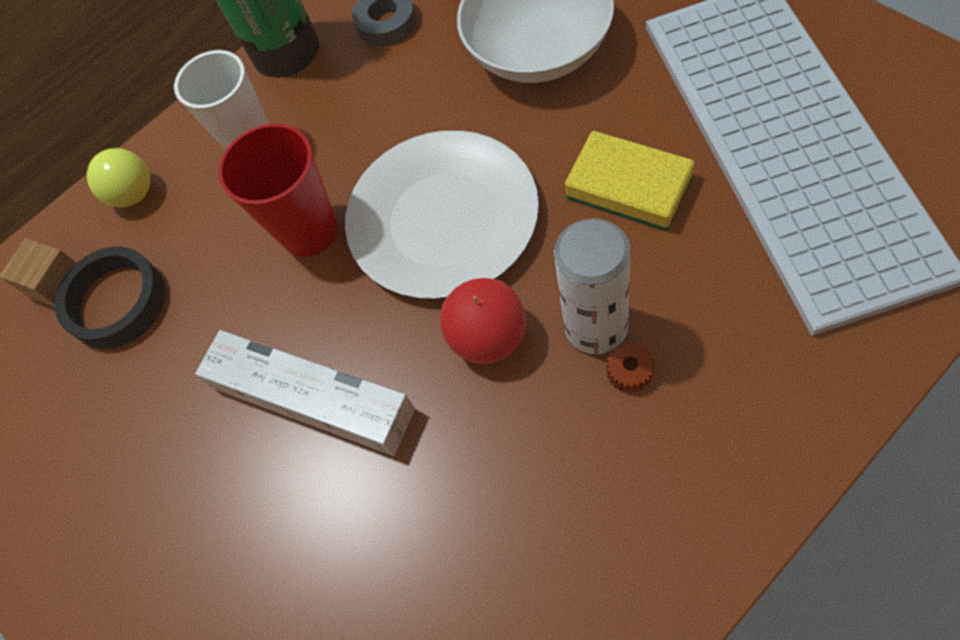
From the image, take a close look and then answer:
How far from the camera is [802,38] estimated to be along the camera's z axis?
2.494 feet

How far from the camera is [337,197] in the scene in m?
0.79

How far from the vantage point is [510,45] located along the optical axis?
0.83 m

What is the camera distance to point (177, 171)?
82.9 centimetres

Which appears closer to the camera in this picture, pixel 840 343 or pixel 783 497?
pixel 783 497

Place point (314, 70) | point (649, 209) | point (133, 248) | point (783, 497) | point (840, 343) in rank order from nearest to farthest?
point (783, 497), point (840, 343), point (649, 209), point (133, 248), point (314, 70)

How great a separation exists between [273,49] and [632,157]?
0.38 m

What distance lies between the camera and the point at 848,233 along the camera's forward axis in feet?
2.20

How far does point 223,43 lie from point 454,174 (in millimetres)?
697

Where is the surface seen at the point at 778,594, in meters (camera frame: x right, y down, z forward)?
(0.489, 0.450, 1.331)

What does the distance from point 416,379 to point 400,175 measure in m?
0.21

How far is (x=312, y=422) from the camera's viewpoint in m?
0.67

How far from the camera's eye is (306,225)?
0.71 metres

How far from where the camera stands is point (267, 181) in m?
0.74

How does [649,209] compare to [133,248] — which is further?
[133,248]

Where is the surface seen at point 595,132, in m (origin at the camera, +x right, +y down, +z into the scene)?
(0.105, -0.171, 0.740)

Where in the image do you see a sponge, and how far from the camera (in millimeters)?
[629,180], 713 millimeters

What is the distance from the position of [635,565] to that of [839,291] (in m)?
0.27
